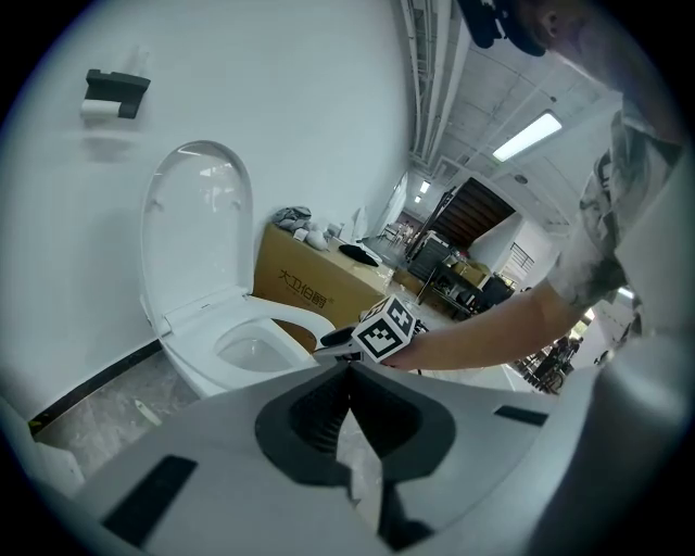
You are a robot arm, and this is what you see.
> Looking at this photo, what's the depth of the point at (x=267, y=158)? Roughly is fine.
Relative to the camera, the point at (x=267, y=158) sits at a depth of 0.7 metres.
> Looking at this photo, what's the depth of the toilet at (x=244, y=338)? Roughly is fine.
Relative to the camera, the toilet at (x=244, y=338) sits at a depth of 0.6 metres.
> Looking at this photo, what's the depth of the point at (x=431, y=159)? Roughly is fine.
Relative to the camera, the point at (x=431, y=159) sits at a depth of 2.8 metres.
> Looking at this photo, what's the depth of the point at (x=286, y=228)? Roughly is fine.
Relative to the camera, the point at (x=286, y=228) sits at a depth of 1.0 metres.
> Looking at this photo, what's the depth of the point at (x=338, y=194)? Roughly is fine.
Relative to the camera, the point at (x=338, y=194) sits at a depth of 1.5 metres.
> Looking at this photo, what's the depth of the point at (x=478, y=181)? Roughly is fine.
Relative to the camera, the point at (x=478, y=181) sits at a depth of 2.6 metres.
